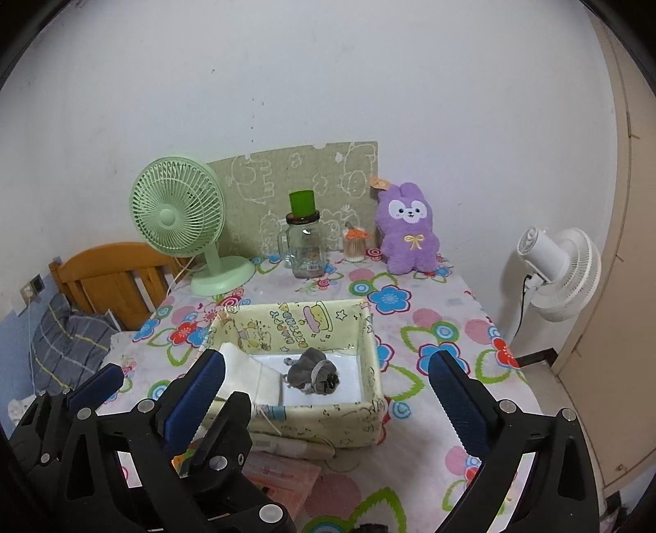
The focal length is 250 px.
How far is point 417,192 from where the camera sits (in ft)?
1.832

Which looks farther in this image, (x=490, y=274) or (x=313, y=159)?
(x=490, y=274)

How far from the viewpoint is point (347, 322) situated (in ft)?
1.060

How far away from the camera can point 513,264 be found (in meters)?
0.686

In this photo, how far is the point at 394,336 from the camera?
38.5 cm

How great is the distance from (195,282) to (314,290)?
11.88 inches

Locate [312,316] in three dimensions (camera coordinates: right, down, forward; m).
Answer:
(-0.018, 0.045, 0.321)

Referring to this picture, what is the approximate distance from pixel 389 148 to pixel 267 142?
0.298 meters

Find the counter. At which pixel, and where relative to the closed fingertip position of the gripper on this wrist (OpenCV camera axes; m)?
(435, 295), offset (0.213, -0.007, 0.335)

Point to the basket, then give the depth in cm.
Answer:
(328,418), 19.2 cm

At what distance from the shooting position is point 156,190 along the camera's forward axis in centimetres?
36.6

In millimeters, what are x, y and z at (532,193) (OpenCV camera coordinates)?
(646, -274, 560)

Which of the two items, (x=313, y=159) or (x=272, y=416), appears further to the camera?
(x=313, y=159)

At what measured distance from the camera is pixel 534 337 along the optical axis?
34.73 inches

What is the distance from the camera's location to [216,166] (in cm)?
56.7

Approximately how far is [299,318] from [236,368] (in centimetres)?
10.4

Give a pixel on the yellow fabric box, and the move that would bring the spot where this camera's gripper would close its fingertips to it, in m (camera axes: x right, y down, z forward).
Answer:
(369, 418), offset (0.036, 0.082, 0.064)

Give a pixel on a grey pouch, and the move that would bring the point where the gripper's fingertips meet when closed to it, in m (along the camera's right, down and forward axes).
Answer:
(314, 371), offset (-0.015, 0.069, 0.153)

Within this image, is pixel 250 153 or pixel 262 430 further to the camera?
pixel 250 153

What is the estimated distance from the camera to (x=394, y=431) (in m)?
0.248

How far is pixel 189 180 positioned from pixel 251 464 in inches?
17.31
